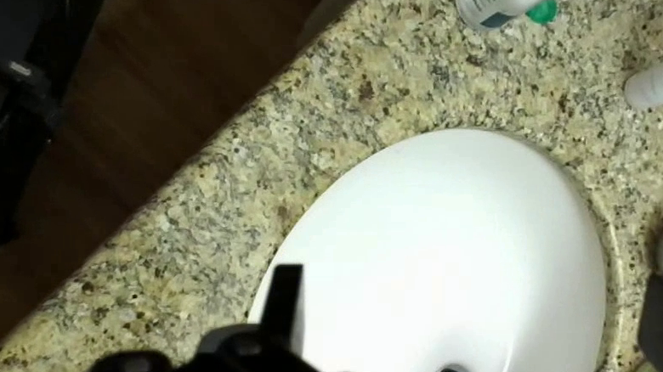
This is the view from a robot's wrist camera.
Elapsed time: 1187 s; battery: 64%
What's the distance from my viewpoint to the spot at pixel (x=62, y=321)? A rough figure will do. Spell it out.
Forty-six centimetres
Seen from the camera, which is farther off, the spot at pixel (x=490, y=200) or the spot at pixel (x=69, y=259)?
The spot at pixel (x=69, y=259)
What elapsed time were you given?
1187 s
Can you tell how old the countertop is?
No, I can't tell its age from a photo.
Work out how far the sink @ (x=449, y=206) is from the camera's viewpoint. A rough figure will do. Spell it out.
Sixty centimetres
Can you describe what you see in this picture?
I'm looking down at a white oval sink in a speckled beige and grey countertop, with parts of a couple of white containers near the top and right edges, a dark brown floor at the left, and black gripper parts at the bottom.
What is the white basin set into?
It is set into a speckled stone-look countertop.
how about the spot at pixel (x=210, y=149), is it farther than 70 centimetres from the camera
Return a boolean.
False
